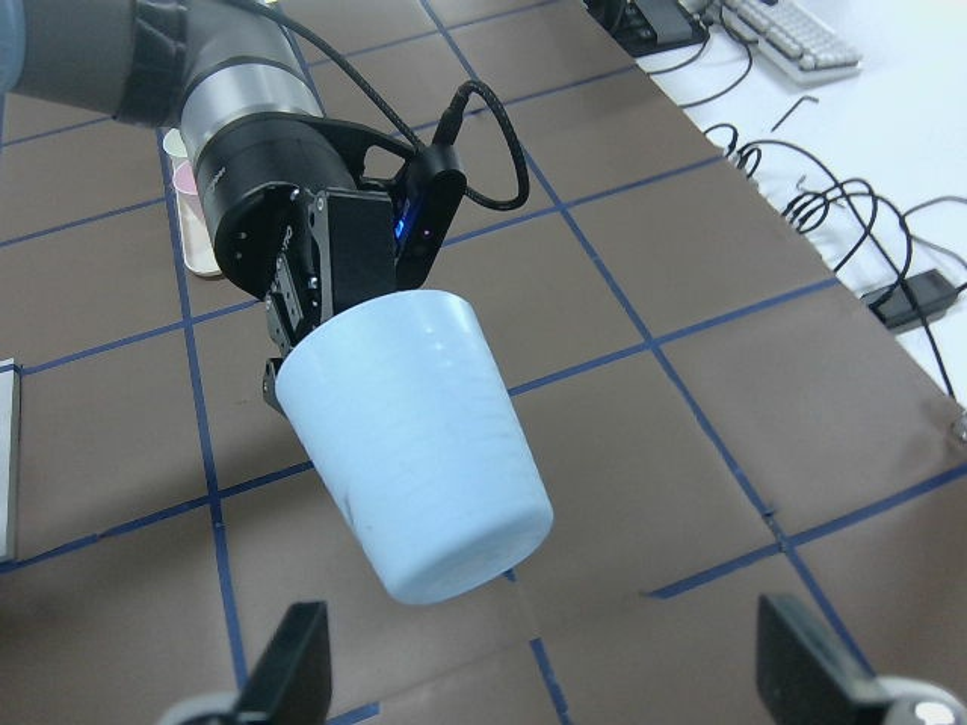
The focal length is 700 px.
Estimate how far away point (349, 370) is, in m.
0.217
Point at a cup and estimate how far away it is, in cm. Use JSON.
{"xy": [395, 399], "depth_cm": 21.3}
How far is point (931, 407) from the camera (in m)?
0.692
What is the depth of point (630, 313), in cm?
78.7
